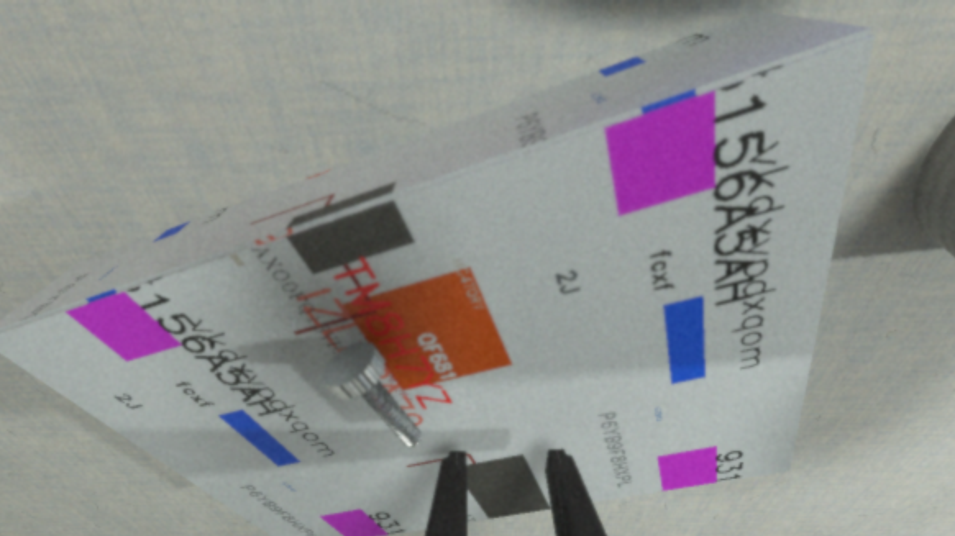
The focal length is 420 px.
Question: Along the viewing direction, how far away is the bolt?
A. 5.6 centimeters B. 9.7 centimeters
Answer: B.

Question: Which of the book or point [622, 107] is nearest the gripper's fingertips?
A. point [622, 107] B. the book
Answer: B.

Question: What's the along-axis gap between the gripper tips and point [12, 518]?
A. 5.6 centimeters B. 9.0 centimeters
Answer: A.

Question: Sideways adjustment for the bolt?
A. 3.6 centimeters left B. 3.6 centimeters right
Answer: A.

Question: In which lateral direction, left or right, does point [12, 518] sit relative to the gripper?
A. right B. left
Answer: B.

